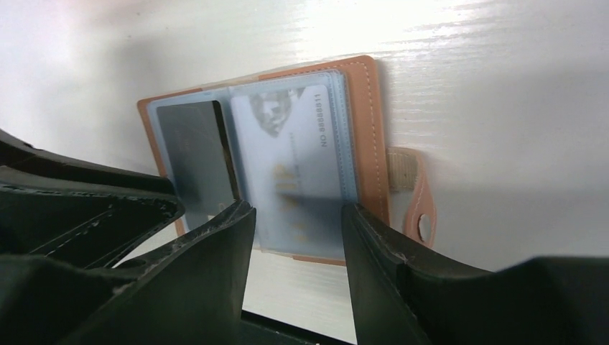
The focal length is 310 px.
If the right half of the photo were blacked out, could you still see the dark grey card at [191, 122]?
yes
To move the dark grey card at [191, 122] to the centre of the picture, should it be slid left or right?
right
